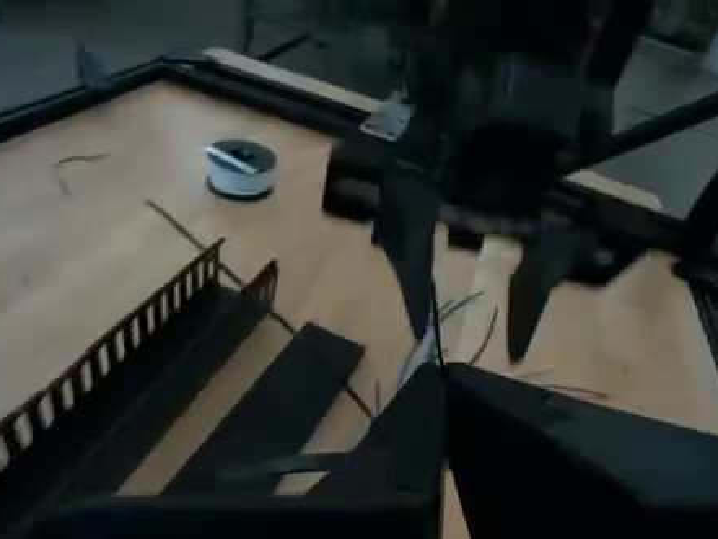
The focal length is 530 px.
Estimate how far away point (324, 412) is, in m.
0.345
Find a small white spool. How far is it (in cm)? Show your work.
Position in the image: (243, 160)
Edge pixels: (210, 170), (274, 170)
Span in the image = 274 - 210 = 64 px
Physical span ≈ 6.1 cm
Distance = focal length * physical span / span in the image = 530 * 6.1 / 64 = 50.5 cm
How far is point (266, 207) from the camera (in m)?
0.521
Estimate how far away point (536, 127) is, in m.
0.260
